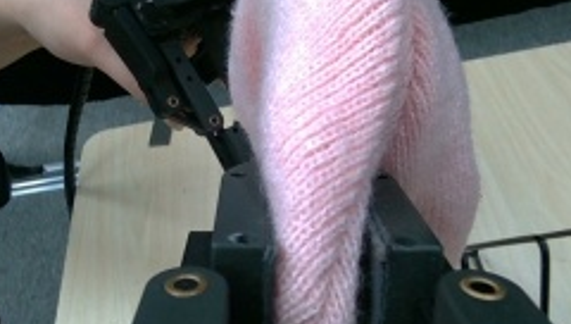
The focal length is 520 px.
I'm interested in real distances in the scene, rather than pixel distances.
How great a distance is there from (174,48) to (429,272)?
0.662ft

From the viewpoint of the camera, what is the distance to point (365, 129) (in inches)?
3.20

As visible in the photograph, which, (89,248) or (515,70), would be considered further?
(515,70)

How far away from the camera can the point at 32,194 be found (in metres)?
1.328

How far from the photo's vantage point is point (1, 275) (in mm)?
1187

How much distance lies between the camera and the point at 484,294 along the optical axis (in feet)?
0.231

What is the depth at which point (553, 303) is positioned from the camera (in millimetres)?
373

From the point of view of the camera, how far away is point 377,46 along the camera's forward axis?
80 millimetres

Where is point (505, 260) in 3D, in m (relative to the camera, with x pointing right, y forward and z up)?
(0.164, 0.396, -0.074)

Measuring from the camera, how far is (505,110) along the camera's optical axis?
1.602 ft

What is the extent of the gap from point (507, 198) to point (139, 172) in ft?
1.072

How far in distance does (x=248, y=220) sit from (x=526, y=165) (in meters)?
0.420

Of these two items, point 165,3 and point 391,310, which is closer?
point 391,310

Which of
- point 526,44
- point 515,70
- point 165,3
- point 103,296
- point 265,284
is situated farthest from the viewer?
point 526,44

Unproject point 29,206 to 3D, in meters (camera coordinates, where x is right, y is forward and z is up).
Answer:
(-0.666, 1.302, -0.115)

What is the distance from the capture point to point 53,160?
4.468ft

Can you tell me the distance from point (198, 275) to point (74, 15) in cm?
23.8

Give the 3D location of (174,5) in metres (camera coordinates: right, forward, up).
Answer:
(-0.051, 0.233, 0.071)

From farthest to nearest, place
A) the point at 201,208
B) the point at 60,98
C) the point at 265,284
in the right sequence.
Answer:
the point at 60,98, the point at 201,208, the point at 265,284

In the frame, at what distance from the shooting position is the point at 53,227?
4.107ft

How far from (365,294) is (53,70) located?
47.84 inches

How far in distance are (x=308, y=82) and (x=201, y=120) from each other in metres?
0.176
